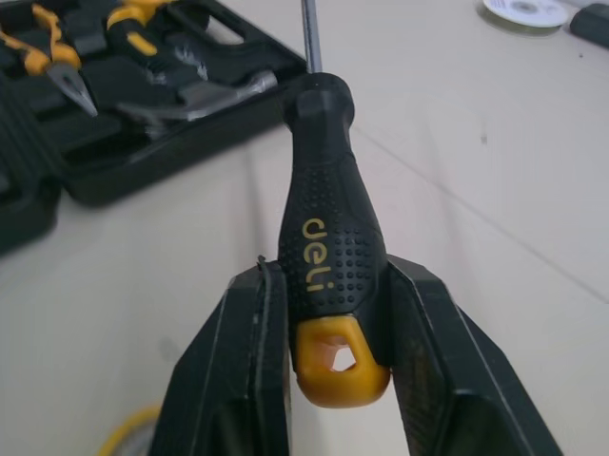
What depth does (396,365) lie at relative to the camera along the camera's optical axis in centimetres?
7.8

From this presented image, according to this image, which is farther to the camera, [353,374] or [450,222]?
[450,222]

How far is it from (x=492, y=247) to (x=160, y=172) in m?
0.206

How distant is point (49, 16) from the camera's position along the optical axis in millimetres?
297

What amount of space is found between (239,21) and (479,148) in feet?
0.732

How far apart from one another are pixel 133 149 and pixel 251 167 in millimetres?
72

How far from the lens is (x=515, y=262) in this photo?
0.216 m

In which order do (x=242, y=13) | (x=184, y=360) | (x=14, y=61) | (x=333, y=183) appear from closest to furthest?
(x=184, y=360), (x=333, y=183), (x=14, y=61), (x=242, y=13)

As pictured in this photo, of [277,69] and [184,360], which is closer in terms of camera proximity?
[184,360]

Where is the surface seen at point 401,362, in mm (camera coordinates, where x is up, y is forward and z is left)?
(-27, 75, -19)

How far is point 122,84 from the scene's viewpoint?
0.834 ft

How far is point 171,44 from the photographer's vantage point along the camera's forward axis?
11.41 inches

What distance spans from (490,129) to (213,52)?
0.738ft

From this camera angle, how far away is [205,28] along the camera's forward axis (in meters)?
0.321

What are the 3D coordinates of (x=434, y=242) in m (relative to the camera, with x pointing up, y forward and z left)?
(-0.008, 0.221, -0.075)

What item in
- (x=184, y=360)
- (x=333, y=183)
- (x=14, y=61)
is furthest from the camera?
(x=14, y=61)

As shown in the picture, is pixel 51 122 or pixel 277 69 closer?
pixel 51 122

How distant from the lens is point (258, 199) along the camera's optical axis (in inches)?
9.12

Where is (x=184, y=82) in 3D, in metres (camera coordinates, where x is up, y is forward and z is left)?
(0.103, 0.261, 0.086)

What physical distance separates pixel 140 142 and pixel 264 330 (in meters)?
0.210

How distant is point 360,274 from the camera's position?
81mm

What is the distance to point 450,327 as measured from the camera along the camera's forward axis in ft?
0.208

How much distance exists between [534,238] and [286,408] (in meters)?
0.221
